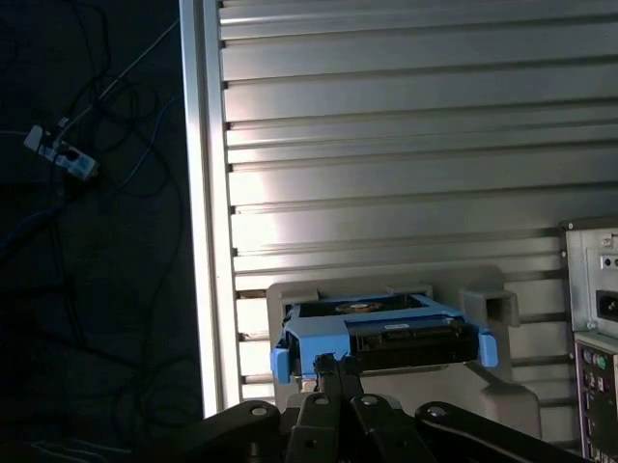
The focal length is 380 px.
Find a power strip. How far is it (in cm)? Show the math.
Location: (82, 166)
Opposite edges: (28, 134), (96, 175)
Size in pixels = sqrt((96 - 28)^2 + (175 - 134)^2) = 79 px
Actual size: about 23.9 cm
Distance from the camera = focal length * actual size / size in pixels = 380 * 23.9 / 79 = 115.0 cm
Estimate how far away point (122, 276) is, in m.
1.165
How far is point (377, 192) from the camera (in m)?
0.356
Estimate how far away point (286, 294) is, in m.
0.342
